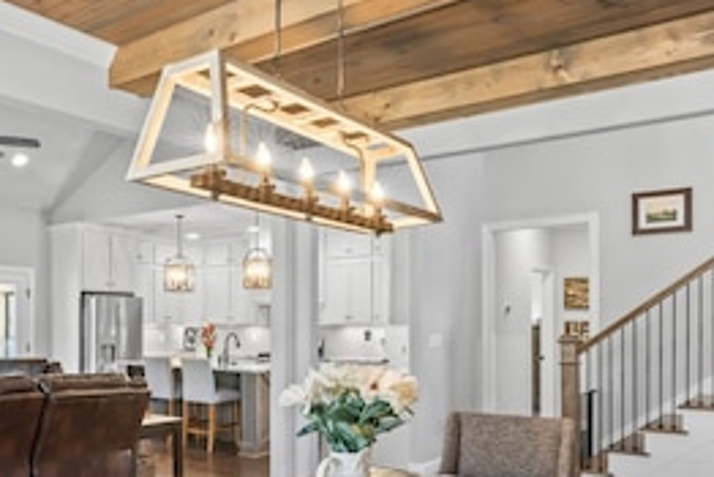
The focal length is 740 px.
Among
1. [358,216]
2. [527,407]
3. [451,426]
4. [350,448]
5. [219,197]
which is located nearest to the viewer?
[350,448]

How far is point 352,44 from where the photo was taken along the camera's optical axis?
12.1 feet

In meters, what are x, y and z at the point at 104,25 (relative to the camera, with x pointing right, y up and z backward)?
(-1.14, 0.94, -3.27)

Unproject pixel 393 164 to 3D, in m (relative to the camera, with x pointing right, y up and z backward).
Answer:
(0.22, 0.53, -5.88)

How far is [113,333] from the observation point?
8743 mm

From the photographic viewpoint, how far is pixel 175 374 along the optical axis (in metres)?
7.41

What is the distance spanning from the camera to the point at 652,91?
13.1 feet

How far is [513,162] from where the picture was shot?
7.32m

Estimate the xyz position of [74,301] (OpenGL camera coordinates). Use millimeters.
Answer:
(-3502, -769, -8683)

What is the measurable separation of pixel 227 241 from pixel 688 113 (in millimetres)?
6067

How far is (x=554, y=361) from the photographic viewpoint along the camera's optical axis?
25.1 ft

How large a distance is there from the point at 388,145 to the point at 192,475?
160 inches

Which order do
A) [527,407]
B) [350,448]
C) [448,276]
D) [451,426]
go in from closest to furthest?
[350,448], [451,426], [448,276], [527,407]

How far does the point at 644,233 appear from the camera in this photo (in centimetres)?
697

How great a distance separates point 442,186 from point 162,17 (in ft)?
11.3

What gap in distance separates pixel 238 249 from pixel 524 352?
139 inches

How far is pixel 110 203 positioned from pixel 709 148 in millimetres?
5871

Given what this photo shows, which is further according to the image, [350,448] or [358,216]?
[358,216]

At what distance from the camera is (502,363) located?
7.34 meters

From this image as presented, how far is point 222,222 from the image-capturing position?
8553 mm

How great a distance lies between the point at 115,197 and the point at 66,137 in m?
0.93

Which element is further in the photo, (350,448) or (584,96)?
(584,96)

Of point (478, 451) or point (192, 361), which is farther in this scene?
point (192, 361)
